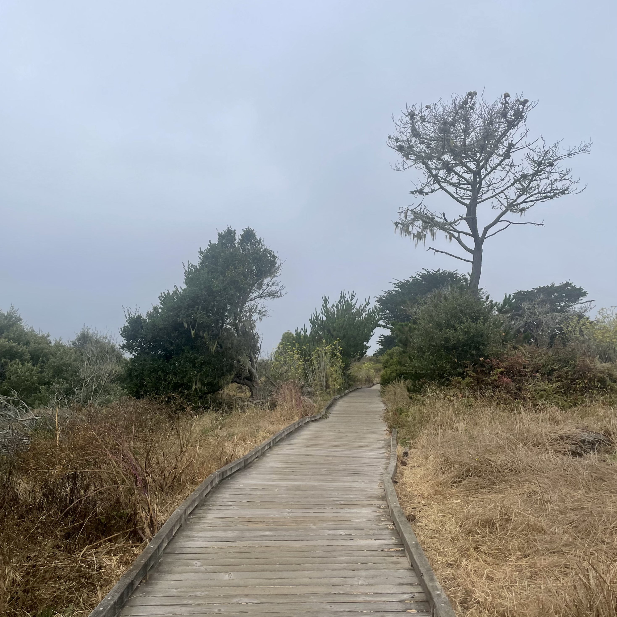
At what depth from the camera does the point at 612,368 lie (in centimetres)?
1366

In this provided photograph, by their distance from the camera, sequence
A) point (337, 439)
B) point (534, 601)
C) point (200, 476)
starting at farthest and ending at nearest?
point (337, 439), point (200, 476), point (534, 601)

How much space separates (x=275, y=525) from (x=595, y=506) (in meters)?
3.09

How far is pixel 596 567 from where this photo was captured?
11.7 feet

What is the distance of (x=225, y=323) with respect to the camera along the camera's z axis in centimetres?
1792

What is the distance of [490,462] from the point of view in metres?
6.36

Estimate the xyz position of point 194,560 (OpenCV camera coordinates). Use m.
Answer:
(-0.95, 2.10, 4.07)

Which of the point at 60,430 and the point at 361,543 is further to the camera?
the point at 60,430

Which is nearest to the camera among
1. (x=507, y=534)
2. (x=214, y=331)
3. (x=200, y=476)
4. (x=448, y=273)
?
(x=507, y=534)

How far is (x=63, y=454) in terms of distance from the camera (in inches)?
231

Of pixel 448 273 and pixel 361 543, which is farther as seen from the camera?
pixel 448 273

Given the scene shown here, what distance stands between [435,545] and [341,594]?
1.41 meters

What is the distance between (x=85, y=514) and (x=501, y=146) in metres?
21.1

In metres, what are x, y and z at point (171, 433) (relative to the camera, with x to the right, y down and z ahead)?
(-2.35, 2.15, 8.41)

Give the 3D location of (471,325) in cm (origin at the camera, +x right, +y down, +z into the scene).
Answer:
(465, 49, 1395)

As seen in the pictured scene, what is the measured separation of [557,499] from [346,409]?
11366 mm

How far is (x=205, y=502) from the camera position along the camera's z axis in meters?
5.71

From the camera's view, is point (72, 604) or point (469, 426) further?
point (469, 426)

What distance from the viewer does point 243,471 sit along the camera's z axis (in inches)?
287

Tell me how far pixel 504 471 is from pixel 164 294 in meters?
13.7

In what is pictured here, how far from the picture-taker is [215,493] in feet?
19.9

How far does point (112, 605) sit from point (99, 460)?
2.73 metres

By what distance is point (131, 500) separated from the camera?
16.6ft
